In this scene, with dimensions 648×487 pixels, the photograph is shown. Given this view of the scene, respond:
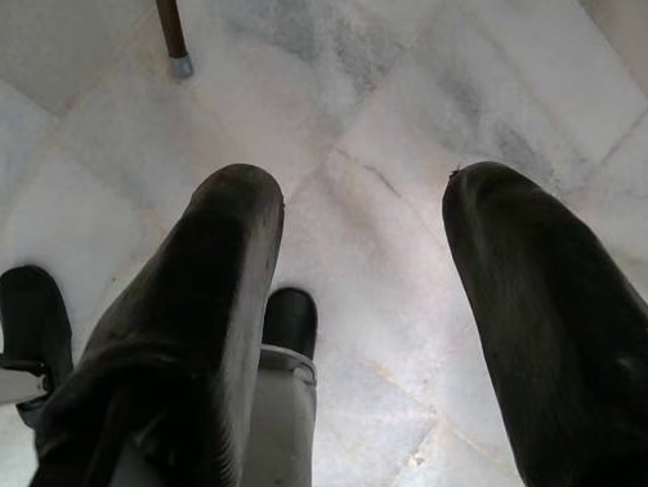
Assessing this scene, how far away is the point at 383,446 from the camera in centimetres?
64.6

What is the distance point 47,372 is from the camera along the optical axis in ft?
1.920

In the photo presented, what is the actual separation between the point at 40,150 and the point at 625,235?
0.741m

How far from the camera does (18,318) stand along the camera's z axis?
2.008 ft

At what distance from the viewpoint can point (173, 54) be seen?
1.993 feet

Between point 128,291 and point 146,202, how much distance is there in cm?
58.2

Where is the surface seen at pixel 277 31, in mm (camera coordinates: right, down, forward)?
(-57, -260, 639)

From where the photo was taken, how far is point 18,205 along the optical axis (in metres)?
0.636

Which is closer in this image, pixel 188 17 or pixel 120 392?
pixel 120 392

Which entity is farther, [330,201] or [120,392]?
[330,201]

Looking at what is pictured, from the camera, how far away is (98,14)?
2.075ft

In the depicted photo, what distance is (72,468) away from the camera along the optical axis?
0.071m

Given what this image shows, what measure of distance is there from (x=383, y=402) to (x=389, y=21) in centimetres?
47.7

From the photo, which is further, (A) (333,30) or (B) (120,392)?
(A) (333,30)

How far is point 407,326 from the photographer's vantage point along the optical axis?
2.117 ft

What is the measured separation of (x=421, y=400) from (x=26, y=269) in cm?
50.5

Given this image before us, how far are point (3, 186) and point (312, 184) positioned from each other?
36.7 cm

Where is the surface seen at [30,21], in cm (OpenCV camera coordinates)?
(-34.7, -26.3, 63.2)

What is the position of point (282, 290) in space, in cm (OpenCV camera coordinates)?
(-5.1, 5.7, 64.1)

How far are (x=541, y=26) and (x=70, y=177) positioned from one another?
61.5cm

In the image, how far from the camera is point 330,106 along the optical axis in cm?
64.2
